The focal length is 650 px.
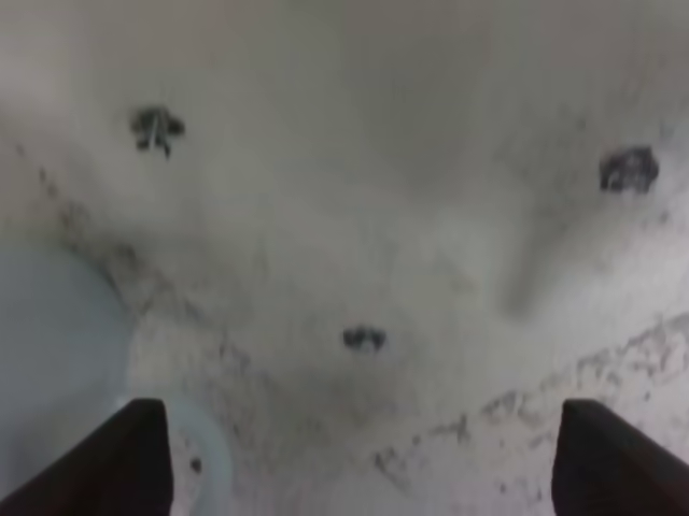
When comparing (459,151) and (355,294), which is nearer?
(459,151)

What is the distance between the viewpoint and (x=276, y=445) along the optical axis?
0.186 metres

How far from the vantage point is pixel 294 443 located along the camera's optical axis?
18.4 cm

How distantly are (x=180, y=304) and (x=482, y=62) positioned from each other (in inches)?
3.75

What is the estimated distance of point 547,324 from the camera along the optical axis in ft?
0.488

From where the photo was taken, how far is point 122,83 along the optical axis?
143 millimetres

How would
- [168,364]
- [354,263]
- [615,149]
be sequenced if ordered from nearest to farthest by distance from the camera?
[615,149], [354,263], [168,364]

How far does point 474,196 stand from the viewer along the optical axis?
138mm

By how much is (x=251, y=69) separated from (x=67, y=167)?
5.4 centimetres

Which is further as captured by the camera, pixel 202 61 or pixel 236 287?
pixel 236 287

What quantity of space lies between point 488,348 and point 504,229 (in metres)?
0.032

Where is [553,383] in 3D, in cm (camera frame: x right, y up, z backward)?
(5.0, -3.0, -15.6)

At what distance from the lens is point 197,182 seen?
150 millimetres

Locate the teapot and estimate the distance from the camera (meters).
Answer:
[48, 360], 0.189 meters

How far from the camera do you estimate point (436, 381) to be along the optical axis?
0.536ft

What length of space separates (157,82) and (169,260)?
0.146 feet

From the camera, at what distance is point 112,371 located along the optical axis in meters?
0.186

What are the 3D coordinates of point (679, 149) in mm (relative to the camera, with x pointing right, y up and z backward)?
(63, 20, -125)
